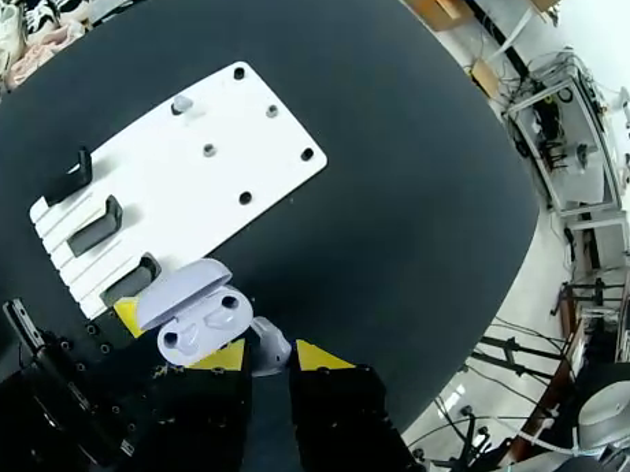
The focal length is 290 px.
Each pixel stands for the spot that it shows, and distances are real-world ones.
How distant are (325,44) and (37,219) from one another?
1.354ft

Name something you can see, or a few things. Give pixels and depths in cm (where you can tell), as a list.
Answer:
- lavender plastic earbud case [199, 313]: 11.7 cm
- small pale grey earbud [266, 345]

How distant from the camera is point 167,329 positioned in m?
0.110

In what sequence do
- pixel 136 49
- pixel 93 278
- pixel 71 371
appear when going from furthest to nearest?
pixel 136 49 → pixel 93 278 → pixel 71 371

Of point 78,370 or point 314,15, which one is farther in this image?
point 314,15

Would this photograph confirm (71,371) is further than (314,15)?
No

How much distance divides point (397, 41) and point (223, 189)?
0.372m

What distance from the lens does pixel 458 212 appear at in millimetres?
376

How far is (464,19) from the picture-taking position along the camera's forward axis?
158.4 centimetres

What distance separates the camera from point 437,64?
404 millimetres

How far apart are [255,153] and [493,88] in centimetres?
221.0

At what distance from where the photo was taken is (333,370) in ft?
0.293

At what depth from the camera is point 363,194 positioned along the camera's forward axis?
12.78 inches

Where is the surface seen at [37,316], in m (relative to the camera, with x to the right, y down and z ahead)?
(-0.290, 0.091, 0.192)

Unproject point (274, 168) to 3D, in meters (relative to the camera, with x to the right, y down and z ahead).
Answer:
(-0.040, -0.068, 0.284)

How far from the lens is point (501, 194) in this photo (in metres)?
0.422

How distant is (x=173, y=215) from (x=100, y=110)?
0.522 feet

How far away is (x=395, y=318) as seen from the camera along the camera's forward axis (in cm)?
32.8
